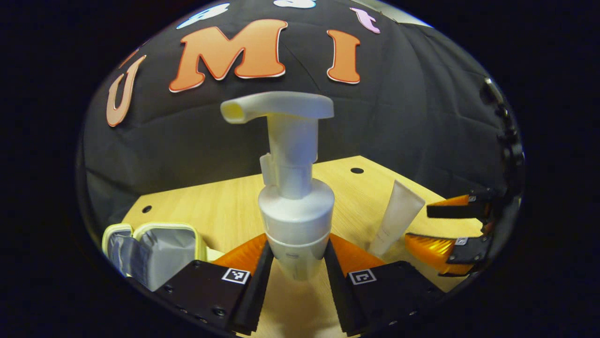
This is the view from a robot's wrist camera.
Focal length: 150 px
From this vantage point, how far off is the spot at (x=408, y=129) (centimeters)? Number only.
71.0
please estimate depth for the spot at (x=206, y=217)
[centimeters] Number only.
36.5
Measured from the camera, is the spot at (x=357, y=122) farther than the spot at (x=209, y=236)?
Yes.
